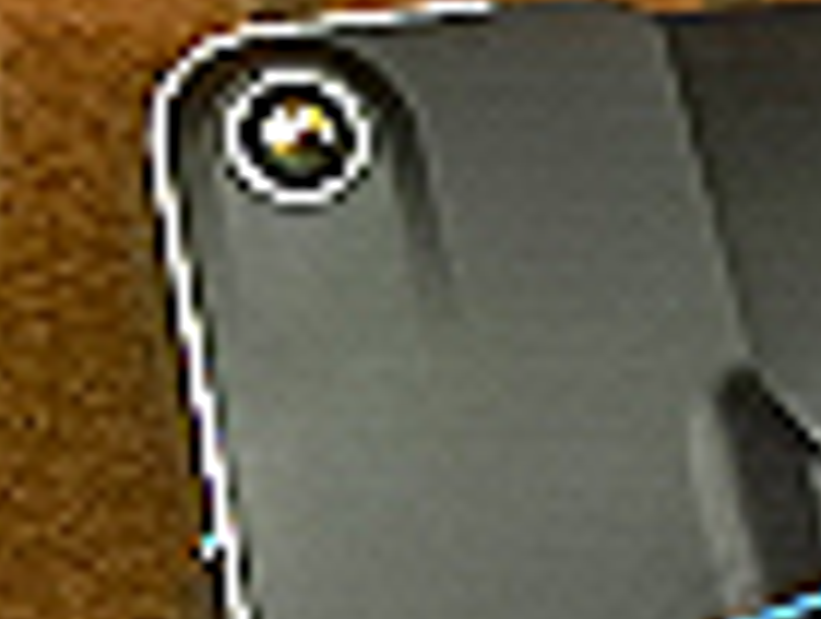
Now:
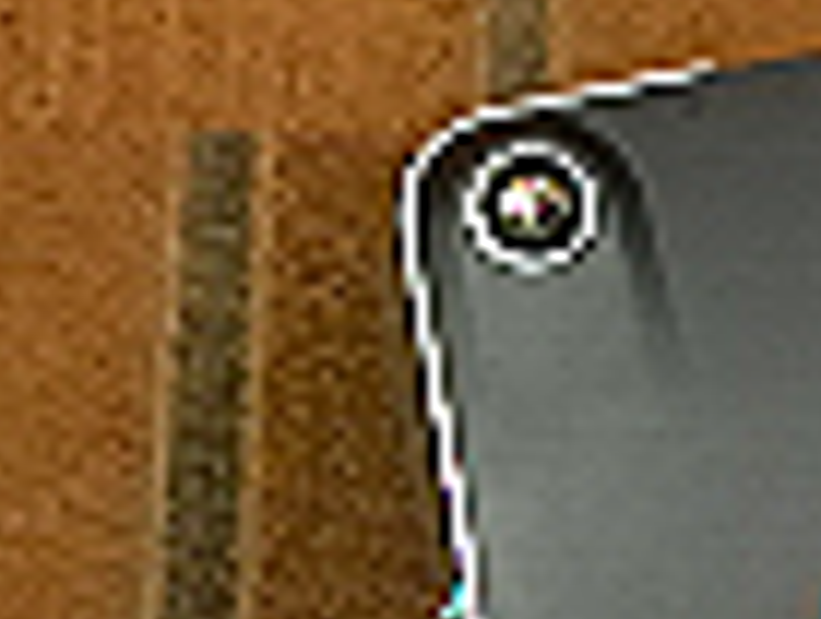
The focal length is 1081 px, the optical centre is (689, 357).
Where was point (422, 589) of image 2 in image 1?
[172, 523]
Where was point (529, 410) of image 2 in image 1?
[295, 350]
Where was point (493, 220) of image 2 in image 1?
[254, 147]
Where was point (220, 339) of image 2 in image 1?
out of view
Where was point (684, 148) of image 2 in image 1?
[460, 84]
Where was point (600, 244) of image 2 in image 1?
[371, 179]
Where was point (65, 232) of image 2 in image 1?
out of view
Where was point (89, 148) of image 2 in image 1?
out of view
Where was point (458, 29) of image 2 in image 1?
out of view
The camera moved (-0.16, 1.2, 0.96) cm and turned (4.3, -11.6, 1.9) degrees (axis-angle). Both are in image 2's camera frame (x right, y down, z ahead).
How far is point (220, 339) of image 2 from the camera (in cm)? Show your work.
Match in image 1: out of view, so can't triangulate
Estimated depth ≈ 69.9 cm
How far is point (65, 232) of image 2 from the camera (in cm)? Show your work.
Match in image 1: out of view, so can't triangulate
Estimated depth ≈ 69.7 cm
